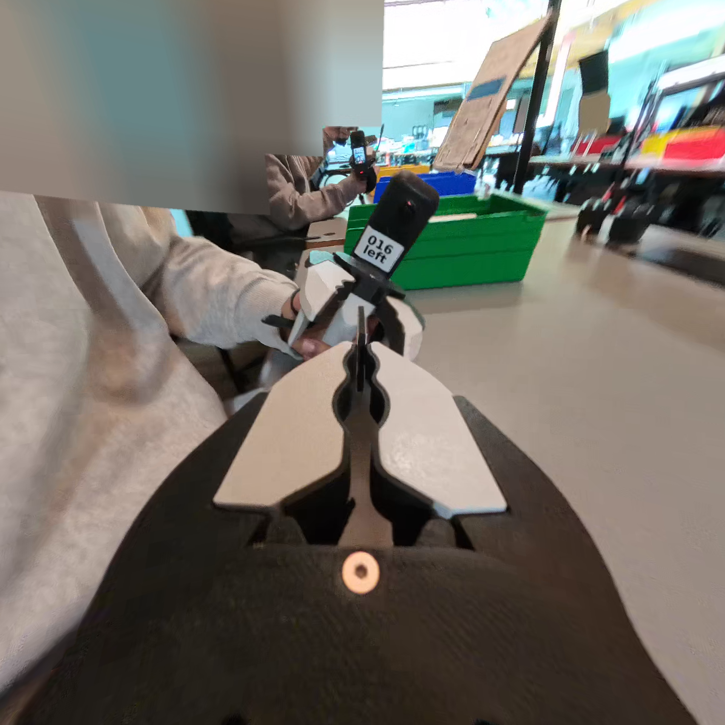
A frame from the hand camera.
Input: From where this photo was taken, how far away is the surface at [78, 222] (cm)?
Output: 24.4 centimeters from the camera.
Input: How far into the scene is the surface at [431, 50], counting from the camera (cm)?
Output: The depth is 491.1 centimeters.
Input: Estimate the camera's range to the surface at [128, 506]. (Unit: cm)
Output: 20.8 centimeters or so.
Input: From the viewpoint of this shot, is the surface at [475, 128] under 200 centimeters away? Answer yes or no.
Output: Yes
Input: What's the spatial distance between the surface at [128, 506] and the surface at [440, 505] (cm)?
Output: Looks like 23.8 centimeters.
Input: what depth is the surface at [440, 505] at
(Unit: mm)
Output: It's about 65 millimeters away.
